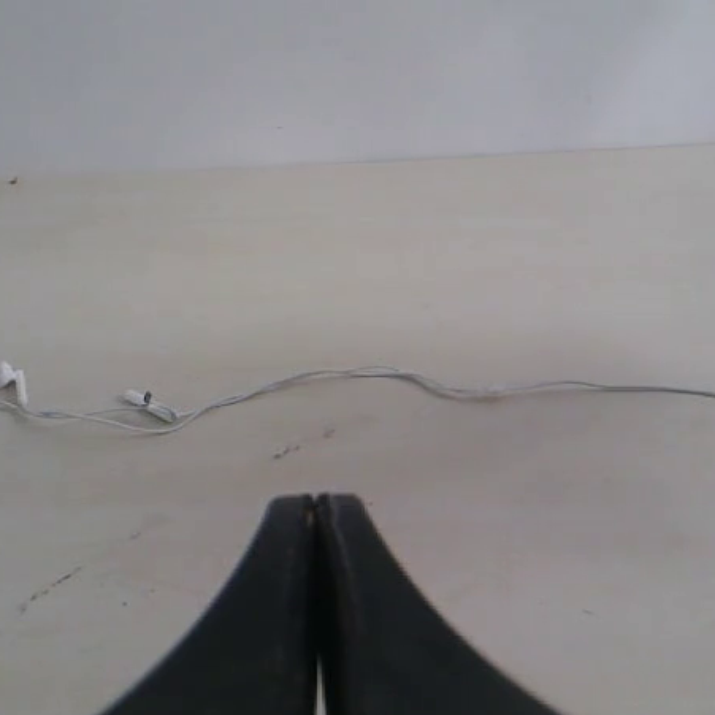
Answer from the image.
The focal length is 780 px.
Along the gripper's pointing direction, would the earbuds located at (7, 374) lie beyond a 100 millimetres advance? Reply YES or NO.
YES
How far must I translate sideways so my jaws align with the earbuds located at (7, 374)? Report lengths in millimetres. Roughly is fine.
175 millimetres to the left
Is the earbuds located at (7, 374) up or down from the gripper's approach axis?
down
